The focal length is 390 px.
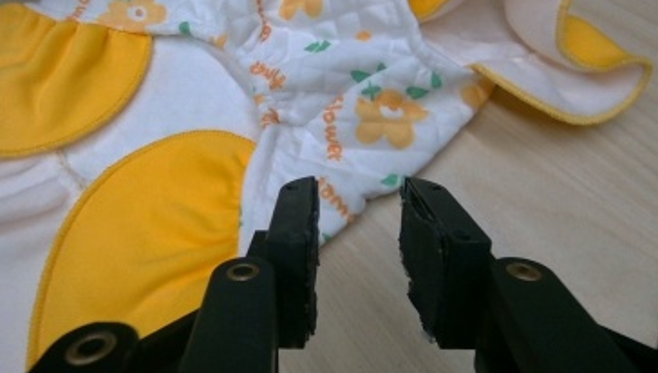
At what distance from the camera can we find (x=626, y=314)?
13.7 centimetres

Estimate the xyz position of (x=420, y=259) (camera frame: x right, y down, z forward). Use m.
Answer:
(0.020, 0.016, 0.087)

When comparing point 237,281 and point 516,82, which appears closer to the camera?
point 237,281

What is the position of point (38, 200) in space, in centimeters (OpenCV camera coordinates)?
(-12.3, 0.6, 16.4)

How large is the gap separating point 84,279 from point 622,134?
21.8cm

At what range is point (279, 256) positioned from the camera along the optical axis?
7.4 cm

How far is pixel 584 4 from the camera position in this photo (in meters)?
0.191

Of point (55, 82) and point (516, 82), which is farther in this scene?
point (55, 82)

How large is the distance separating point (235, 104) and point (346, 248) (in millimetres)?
80

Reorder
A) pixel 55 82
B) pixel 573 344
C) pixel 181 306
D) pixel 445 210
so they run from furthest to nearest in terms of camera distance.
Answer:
pixel 55 82
pixel 181 306
pixel 445 210
pixel 573 344

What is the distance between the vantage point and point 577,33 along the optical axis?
0.528 ft

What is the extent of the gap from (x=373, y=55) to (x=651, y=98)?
4.84 inches

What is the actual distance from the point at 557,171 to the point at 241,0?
5.94 inches

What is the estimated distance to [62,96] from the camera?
0.561 ft

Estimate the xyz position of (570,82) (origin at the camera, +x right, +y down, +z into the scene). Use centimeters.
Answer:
(9.7, -4.2, 15.8)

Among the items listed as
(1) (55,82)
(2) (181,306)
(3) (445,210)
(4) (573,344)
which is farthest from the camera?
(1) (55,82)

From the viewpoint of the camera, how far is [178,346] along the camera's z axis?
0.065m

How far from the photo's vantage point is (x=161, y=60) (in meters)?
0.185

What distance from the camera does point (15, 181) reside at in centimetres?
16.7

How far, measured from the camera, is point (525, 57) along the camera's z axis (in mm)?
175

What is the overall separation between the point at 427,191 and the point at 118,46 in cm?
16.8

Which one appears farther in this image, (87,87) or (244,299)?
(87,87)

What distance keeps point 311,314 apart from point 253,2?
0.144 m
